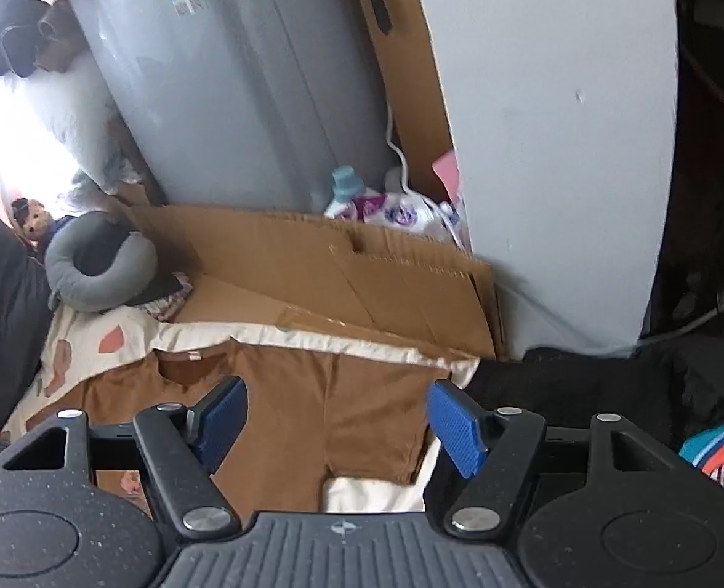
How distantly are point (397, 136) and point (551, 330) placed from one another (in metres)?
0.493

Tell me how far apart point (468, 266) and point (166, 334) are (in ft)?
2.227

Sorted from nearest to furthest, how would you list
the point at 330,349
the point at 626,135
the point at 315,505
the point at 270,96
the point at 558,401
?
the point at 626,135, the point at 558,401, the point at 315,505, the point at 270,96, the point at 330,349

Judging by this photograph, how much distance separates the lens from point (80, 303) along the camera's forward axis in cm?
91.8

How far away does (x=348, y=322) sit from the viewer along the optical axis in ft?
2.798

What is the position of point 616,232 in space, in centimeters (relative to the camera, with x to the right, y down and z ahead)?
(28.1, -6.6, 44.9)

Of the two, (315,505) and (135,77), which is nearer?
(315,505)

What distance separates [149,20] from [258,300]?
0.614 metres

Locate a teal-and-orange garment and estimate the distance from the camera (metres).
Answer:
(721, 446), 0.315 metres

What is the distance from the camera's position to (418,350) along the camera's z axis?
765mm

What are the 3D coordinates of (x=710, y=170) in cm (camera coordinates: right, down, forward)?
(51.1, -17.3, 51.0)

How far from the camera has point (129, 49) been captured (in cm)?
69.7

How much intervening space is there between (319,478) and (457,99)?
0.523 metres

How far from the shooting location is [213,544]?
0.051 m

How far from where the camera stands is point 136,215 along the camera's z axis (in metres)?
1.018

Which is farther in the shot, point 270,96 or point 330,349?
point 330,349

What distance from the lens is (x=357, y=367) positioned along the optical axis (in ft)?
2.439

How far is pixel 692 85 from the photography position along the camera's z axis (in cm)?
42.1
